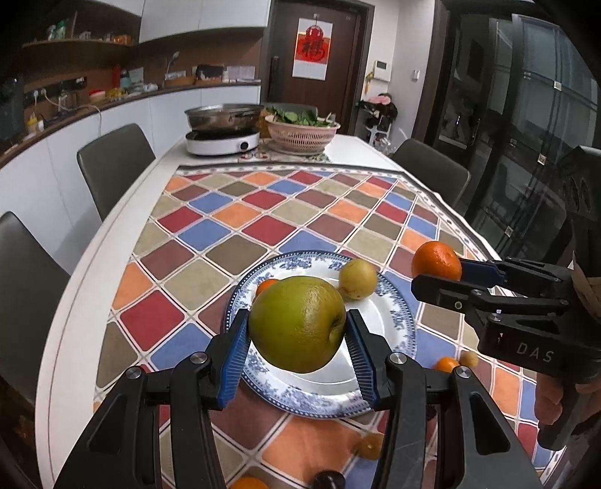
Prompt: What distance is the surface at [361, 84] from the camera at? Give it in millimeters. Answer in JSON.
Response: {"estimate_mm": 1689}

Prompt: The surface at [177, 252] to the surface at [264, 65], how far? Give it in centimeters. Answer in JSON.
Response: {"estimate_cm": 198.4}

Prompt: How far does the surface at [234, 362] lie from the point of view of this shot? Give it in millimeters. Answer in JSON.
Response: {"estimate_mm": 79}

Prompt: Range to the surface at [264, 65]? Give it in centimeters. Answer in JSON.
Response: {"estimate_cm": 145.9}

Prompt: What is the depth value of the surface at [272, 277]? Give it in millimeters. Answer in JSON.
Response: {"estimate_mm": 284}

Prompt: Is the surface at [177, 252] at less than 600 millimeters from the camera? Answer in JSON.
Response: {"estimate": true}

